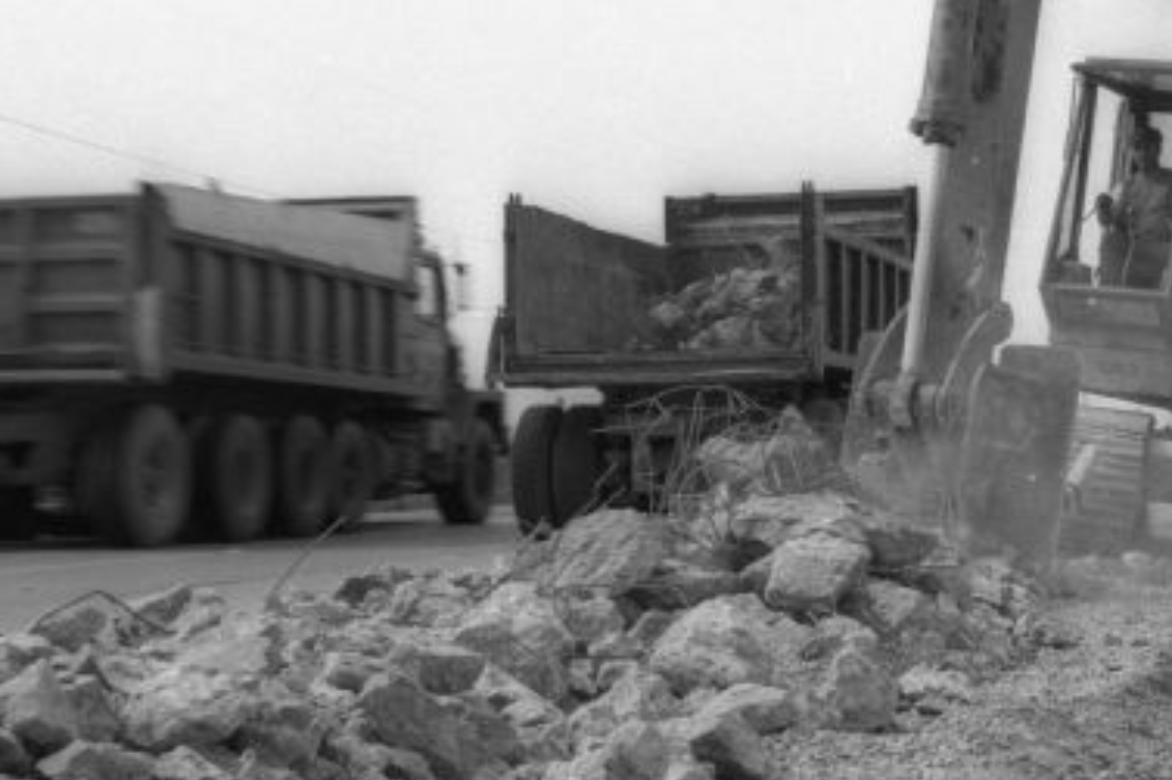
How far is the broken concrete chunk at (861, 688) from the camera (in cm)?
633.2
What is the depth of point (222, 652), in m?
5.537
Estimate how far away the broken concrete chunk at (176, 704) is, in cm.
476.2
